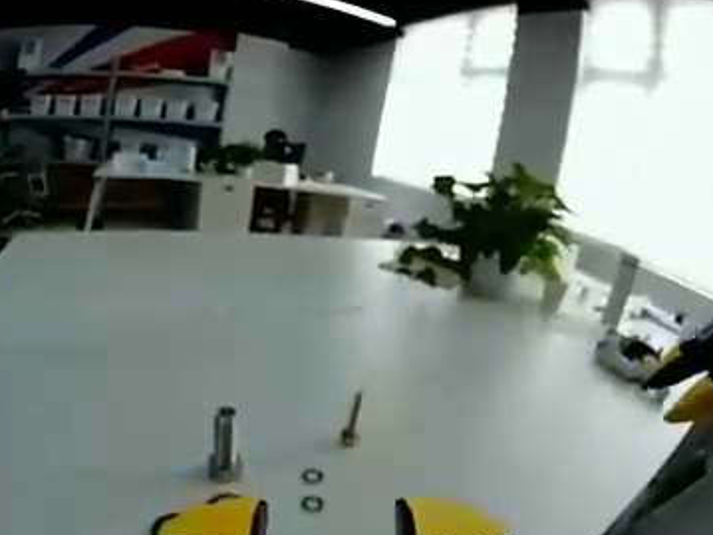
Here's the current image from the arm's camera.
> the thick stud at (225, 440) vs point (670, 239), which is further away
point (670, 239)
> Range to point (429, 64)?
13.0 ft
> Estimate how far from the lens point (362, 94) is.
16.2 ft
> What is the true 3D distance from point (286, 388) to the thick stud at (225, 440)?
0.6 ft
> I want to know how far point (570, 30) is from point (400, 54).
7.5 ft
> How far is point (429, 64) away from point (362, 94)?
3.9 ft
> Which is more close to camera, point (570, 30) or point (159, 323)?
point (159, 323)
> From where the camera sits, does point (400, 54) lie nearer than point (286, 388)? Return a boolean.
false
